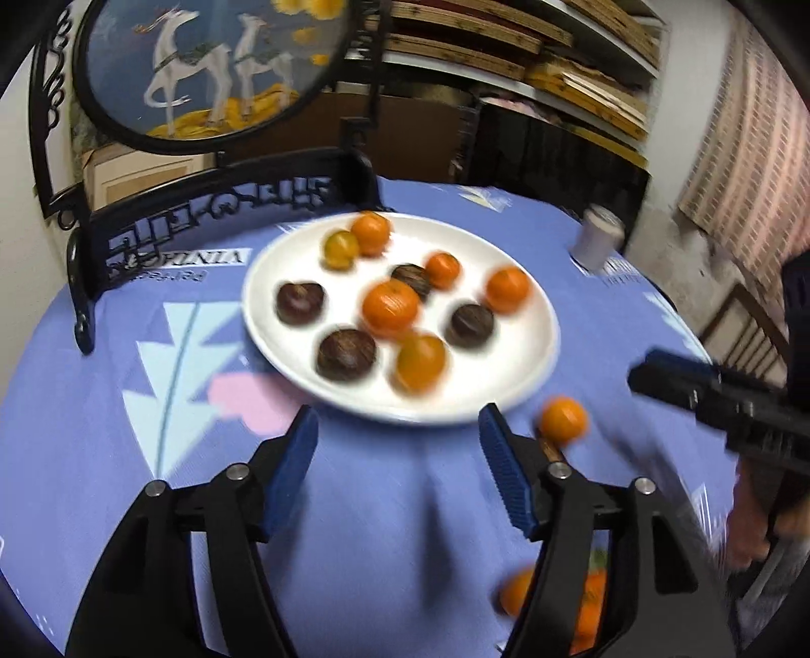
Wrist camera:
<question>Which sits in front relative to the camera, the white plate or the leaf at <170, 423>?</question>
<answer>leaf</answer>
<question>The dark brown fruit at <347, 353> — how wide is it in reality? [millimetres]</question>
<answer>37</answer>
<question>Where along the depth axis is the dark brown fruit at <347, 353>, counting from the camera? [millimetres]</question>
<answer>189</answer>
